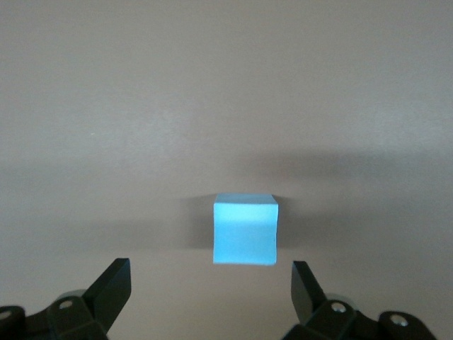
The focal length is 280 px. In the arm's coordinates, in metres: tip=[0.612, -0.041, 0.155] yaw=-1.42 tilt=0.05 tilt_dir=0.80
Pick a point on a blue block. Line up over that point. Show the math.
Blue block: at (245, 229)
Going straight down, the gripper lands at: (220, 236)
Offset right in the picture ~ 0.023 m
Offset up in the picture ~ 0.006 m
Picture right, in the arm's axes = (cos(yaw), sin(yaw)) = (cos(-1.42), sin(-1.42)) = (0.150, -0.989)
Picture up, in the arm's axes = (-sin(yaw), cos(yaw)) = (0.989, 0.150)
Move = offset right * picture right + offset up * picture up = 0.023 * (0.150, -0.989) + 0.006 * (0.989, 0.150) = (0.009, -0.022) m
New position = tip + move = (0.612, -0.041) + (0.009, -0.022) = (0.621, -0.063) m
Distance to move = sqrt(0.009**2 + (-0.022)**2) = 0.024 m
Lined up before the move (within 0.02 m)? 0.024 >= 0.02, so no
